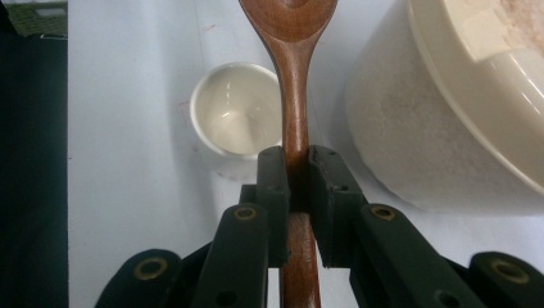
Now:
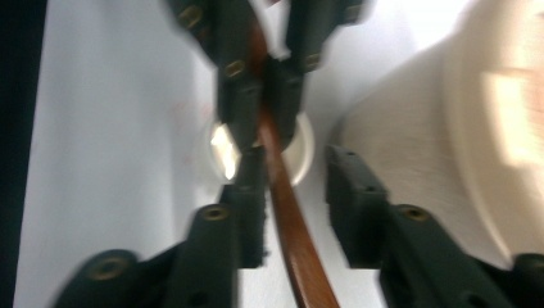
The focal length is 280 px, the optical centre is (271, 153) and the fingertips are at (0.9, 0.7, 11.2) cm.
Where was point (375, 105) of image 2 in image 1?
[366, 56]
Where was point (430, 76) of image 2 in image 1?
[401, 20]
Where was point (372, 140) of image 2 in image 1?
[366, 91]
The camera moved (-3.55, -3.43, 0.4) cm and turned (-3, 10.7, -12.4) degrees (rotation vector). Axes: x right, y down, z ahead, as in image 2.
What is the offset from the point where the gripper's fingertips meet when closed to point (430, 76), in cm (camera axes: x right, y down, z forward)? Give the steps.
Match in image 1: (401, 20)
Lens distortion: small
Without the rotation = (401, 20) rotated by (3, -10.7, 12.4) degrees = (369, 37)
Shift in x = 369 − 430 = -61 px
Pixels from centre = 369 − 271 = 98 px
Depth = (focal length × move right − pixels from centre × move ahead) / shift = (280 × (-3.55) − 98 × 0.4) / (-61) = (-994 − 39.2) / (-61) = -1033.2 / (-61) = 16.9 cm
Right of the camera = (x − centre x) × depth / focal length = (430 − 271) × 16.9 / 280 = 9.6 cm
Down from the camera = (y − centre y) × depth / focal length = (76 − 153) × 16.9 / 280 = -4.6 cm
From the fingertips = (right, down, depth) − fingertips = (9.6, -4.6, 16.9) − (0.9, 0.7, 11.2) = (8.7, -5.3, 5.7) cm
Is that point where the fingertips would close? no
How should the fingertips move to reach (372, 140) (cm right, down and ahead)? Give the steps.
Match in image 1: (366, 91)
Lens distortion: small
Without the rotation = (366, 91) rotated by (3, -10.7, 12.4) degrees = (324, 95)
Shift in x = 324 − 372 = -48 px
Pixels from centre = 324 − 271 = 53 px
Depth = (focal length × move right − pixels from centre × move ahead) / shift = (280 × (-3.55) − 53 × 0.4) / (-48) = (-994 − 21.2) / (-48) = -1015.2 / (-48) = 21.2 cm
Right of the camera = (x − centre x) × depth / focal length = (372 − 271) × 21.2 / 280 = 7.6 cm
Down from the camera = (y − centre y) × depth / focal length = (140 − 153) × 21.2 / 280 = -1.0 cm
From the fingertips = (right, down, depth) − fingertips = (7.6, -1.0, 21.2) − (0.9, 0.7, 11.2) = (6.7, -1.7, 10.0) cm
Is that point where the fingertips would close? no
